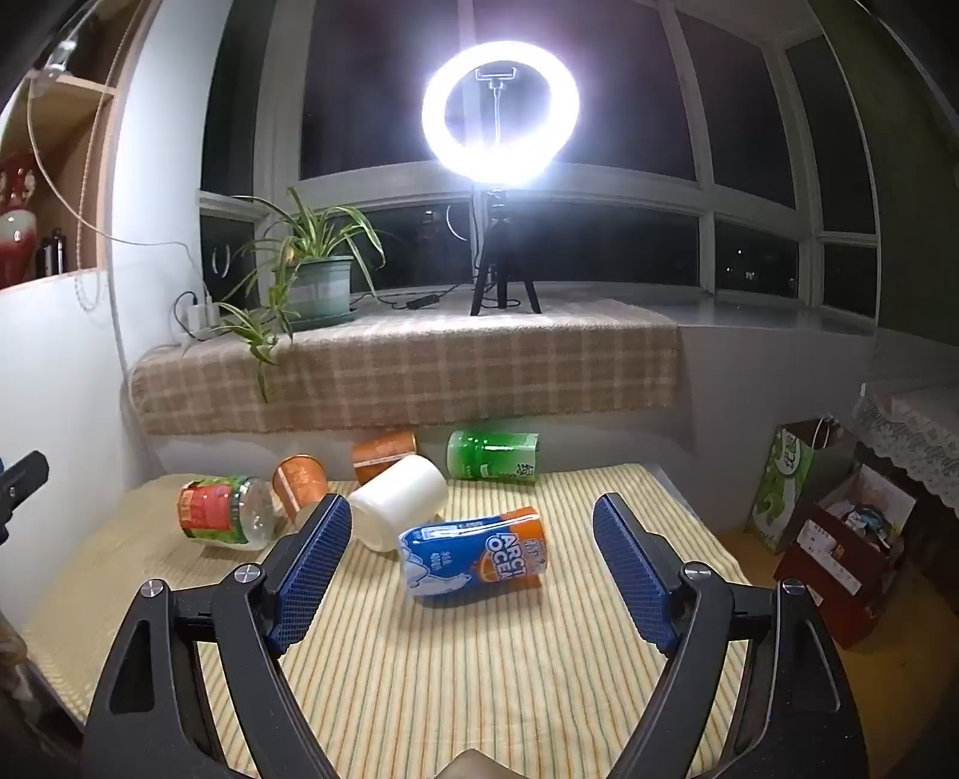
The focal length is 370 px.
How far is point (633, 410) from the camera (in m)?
0.498
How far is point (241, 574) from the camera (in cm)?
6.8
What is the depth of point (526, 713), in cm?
17.8
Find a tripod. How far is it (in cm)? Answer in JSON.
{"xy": [501, 114], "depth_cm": 43.9}
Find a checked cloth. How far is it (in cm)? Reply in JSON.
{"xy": [408, 372], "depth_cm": 46.3}
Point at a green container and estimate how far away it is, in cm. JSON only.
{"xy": [495, 456], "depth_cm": 44.3}
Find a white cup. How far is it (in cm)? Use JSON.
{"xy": [399, 501], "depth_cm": 33.7}
